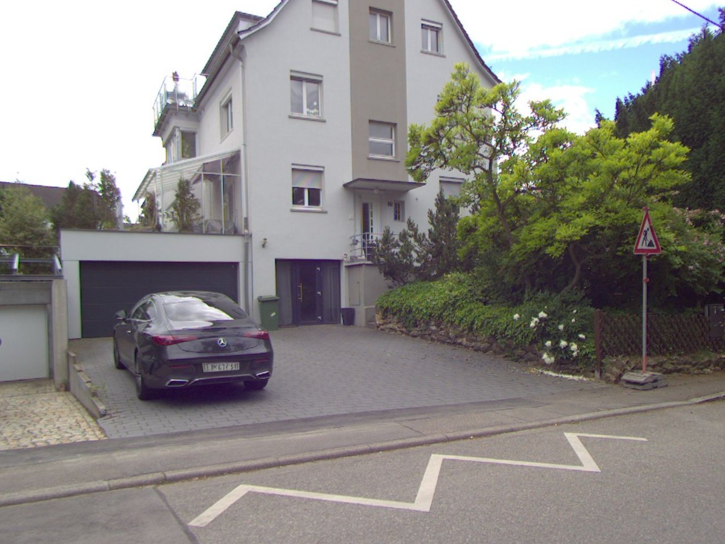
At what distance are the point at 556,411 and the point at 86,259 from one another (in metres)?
13.4

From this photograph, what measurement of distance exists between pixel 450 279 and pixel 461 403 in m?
7.38

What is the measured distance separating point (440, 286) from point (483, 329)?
234 cm

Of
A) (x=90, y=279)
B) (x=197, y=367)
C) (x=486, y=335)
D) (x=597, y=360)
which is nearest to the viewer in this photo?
(x=197, y=367)

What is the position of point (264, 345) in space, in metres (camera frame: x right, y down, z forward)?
(-1.35, 0.97, 7.58)

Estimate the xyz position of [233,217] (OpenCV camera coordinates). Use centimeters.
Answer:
(-437, -176, 1885)

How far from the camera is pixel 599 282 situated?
42.8ft

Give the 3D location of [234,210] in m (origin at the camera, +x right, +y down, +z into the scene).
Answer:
(-4.36, -1.99, 18.87)

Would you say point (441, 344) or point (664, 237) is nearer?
point (664, 237)

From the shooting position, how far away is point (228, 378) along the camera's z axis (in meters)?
8.56

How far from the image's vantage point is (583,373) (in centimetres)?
1022

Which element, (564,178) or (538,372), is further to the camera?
(564,178)

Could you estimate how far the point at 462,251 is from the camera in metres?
13.8

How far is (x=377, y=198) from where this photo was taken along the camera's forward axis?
19.9 metres

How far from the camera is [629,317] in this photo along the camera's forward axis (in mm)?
10828

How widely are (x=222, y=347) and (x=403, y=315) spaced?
9023mm

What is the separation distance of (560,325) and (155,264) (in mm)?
11479

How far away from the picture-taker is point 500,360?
1125 centimetres

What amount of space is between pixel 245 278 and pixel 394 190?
20.5 feet

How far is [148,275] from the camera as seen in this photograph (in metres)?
16.3

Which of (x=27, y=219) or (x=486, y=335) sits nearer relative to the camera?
(x=486, y=335)

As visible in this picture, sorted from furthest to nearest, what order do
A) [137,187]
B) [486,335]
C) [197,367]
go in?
[137,187], [486,335], [197,367]

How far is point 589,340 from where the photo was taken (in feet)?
34.1
